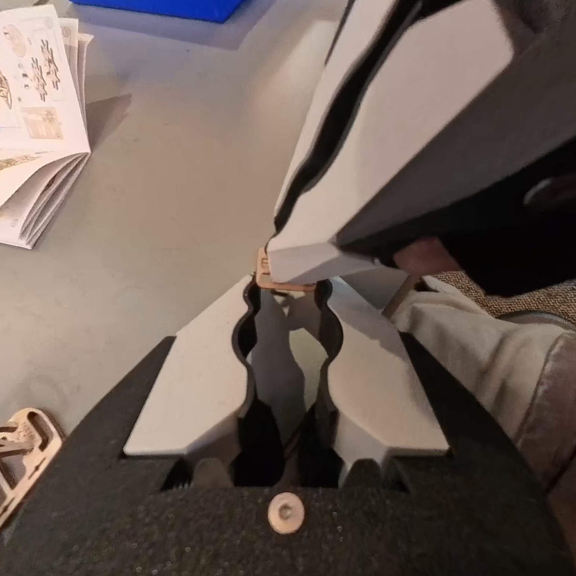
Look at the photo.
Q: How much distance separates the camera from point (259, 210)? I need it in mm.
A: About 182 mm from the camera.
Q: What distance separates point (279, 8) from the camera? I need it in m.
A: Approximately 0.266 m.
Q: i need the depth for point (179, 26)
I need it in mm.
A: I'd say 298 mm.
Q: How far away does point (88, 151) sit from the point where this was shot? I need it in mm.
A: I'd say 249 mm.
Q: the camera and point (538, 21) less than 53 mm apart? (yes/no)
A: yes
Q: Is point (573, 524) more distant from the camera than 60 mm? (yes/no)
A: yes
